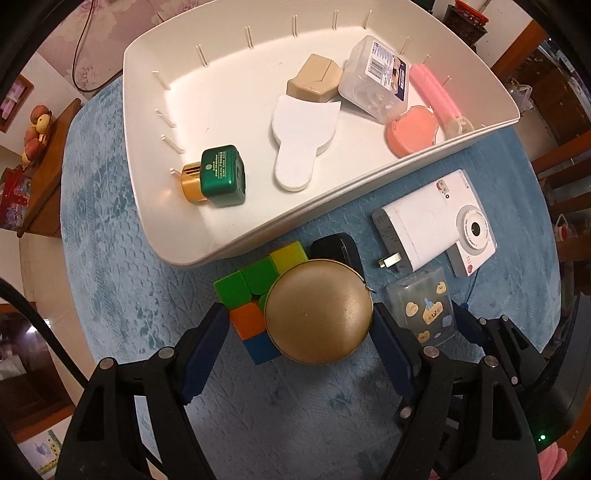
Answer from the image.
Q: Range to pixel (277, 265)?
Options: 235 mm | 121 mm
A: 121 mm
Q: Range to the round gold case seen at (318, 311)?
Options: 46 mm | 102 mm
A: 102 mm
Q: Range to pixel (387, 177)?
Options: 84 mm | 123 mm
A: 123 mm
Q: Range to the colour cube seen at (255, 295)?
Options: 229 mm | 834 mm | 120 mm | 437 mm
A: 120 mm
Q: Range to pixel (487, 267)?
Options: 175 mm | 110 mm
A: 175 mm
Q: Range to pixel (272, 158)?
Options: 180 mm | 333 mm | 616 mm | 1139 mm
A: 180 mm
